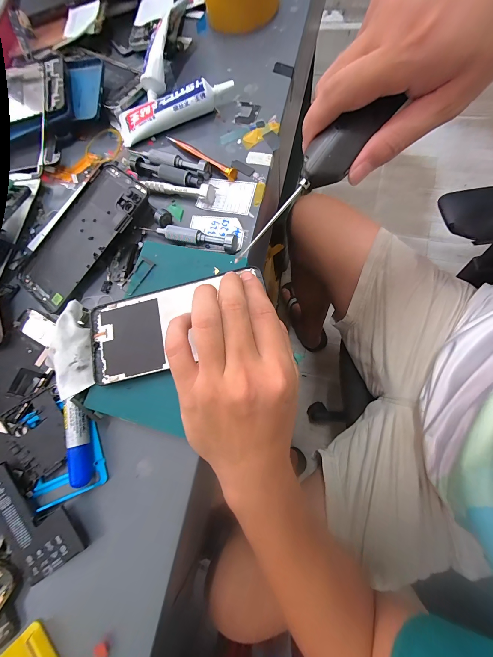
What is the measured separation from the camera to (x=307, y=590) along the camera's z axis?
0.220m

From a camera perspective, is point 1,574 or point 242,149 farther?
point 242,149

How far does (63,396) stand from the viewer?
22.6 centimetres

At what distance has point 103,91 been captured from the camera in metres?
0.317

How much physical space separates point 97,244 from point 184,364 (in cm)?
19.0

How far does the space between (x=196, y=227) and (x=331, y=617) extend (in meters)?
0.380

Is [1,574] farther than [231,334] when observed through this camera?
Yes

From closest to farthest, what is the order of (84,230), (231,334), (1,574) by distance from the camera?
(231,334) → (1,574) → (84,230)

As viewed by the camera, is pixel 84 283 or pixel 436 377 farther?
pixel 436 377

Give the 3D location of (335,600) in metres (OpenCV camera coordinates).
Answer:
(0.078, 0.241, 0.230)

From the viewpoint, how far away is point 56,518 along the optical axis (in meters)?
0.207

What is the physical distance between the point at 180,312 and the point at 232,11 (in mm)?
392

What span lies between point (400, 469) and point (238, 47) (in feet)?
2.003

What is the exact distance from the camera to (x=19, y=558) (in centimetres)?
20.9

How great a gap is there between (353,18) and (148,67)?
178.1cm

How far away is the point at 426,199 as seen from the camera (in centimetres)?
98.4

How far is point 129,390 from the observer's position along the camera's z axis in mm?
224

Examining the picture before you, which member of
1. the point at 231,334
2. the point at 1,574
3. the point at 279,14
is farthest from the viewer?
the point at 279,14

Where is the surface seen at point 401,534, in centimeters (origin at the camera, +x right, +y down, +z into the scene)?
(21.0, 27.9, 35.3)

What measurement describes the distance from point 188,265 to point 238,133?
176 millimetres

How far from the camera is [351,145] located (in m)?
0.192

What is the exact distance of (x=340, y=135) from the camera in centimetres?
19.0

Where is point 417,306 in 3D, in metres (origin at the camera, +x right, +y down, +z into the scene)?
(0.281, -0.035, 0.428)
